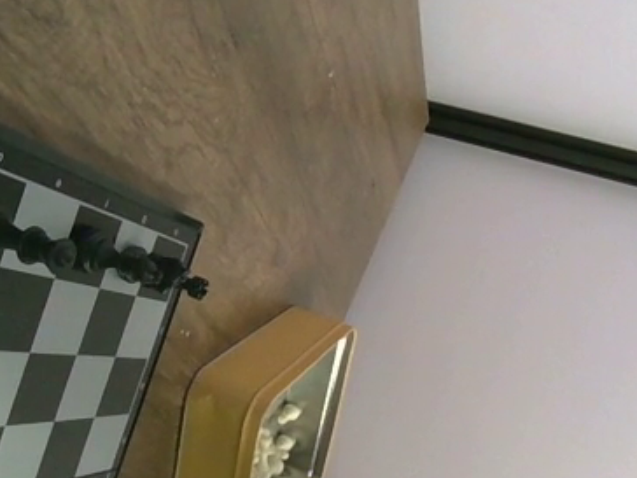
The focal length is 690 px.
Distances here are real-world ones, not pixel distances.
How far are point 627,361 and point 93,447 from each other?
24.01 inches

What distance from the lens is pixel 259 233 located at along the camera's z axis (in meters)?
0.489

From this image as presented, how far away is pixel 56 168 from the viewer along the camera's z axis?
0.259 meters

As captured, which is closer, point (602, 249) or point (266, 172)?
point (266, 172)

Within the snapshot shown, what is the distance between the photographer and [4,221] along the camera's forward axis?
0.224 metres

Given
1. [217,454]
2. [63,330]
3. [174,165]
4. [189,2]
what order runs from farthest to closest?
[217,454] > [174,165] > [189,2] > [63,330]

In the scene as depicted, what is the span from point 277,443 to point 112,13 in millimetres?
433

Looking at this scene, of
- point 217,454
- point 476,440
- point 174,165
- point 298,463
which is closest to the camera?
point 174,165

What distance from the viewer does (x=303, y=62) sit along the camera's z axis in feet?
1.564

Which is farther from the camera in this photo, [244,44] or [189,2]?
[244,44]

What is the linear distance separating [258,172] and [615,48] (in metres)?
0.420

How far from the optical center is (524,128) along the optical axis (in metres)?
0.857

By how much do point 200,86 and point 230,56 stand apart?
0.030 metres

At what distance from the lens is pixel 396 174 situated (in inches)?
31.14

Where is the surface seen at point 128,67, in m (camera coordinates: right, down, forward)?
(-0.084, -0.075, 0.310)

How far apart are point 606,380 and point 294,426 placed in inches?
13.81

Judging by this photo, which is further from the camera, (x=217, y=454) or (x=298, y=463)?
(x=298, y=463)

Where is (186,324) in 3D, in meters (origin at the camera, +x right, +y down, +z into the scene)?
(-0.083, 0.054, 0.423)

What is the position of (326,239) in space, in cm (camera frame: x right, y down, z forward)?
(0.7, 0.1, 62.5)

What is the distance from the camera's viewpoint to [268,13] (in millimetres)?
413

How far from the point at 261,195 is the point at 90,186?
0.203m

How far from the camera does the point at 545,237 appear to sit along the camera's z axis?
0.820 meters

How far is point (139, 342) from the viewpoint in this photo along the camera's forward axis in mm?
345
